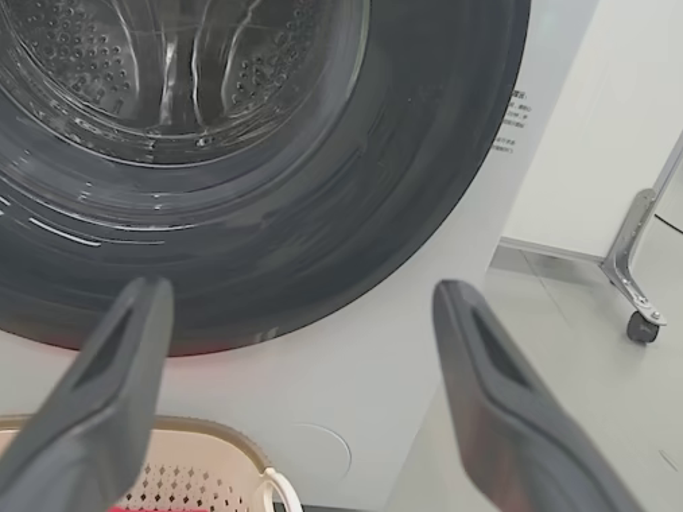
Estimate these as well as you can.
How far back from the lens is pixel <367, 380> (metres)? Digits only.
0.567
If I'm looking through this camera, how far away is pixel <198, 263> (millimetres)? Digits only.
449
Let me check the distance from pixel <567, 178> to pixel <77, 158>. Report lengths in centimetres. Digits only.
91.0
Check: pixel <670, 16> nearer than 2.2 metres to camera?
Yes
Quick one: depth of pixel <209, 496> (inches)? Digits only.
19.7
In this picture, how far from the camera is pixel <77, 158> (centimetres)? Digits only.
44.3
